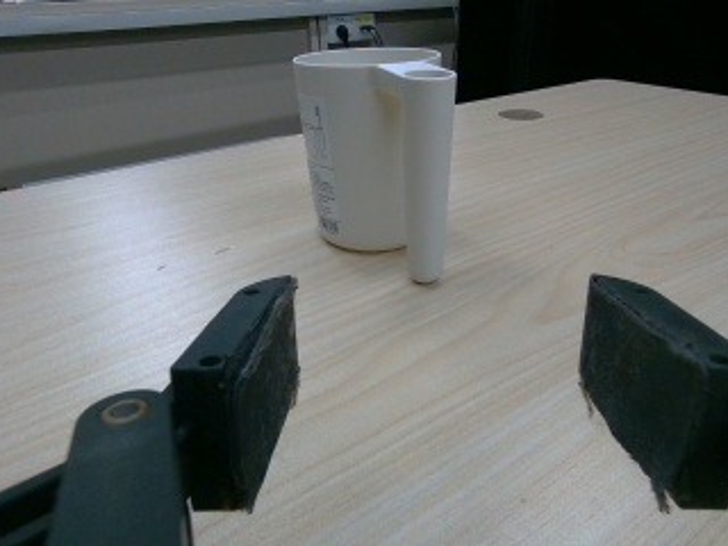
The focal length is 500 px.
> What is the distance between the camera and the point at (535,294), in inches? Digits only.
8.9
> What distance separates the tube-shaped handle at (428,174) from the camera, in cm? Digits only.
20.7
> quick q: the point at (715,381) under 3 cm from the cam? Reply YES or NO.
NO
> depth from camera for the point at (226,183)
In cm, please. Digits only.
38.3
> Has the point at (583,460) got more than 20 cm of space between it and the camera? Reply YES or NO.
NO
